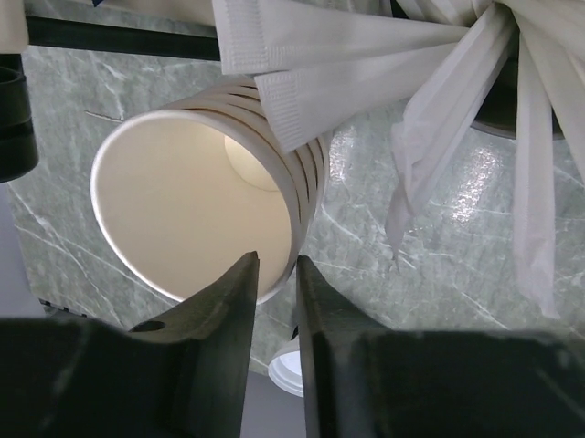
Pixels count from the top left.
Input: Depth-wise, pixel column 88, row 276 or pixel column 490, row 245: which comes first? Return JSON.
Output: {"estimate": "pixel column 490, row 245"}
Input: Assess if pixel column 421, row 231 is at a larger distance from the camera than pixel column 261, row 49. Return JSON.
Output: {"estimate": true}
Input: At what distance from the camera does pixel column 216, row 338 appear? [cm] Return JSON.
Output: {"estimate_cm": 7.9}
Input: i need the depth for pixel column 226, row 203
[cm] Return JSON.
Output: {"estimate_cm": 21.0}
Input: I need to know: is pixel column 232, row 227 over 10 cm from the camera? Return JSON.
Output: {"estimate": true}
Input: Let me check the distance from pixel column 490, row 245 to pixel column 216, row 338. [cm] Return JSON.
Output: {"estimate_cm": 28.9}
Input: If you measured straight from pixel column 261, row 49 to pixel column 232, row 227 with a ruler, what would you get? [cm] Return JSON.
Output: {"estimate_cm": 13.9}
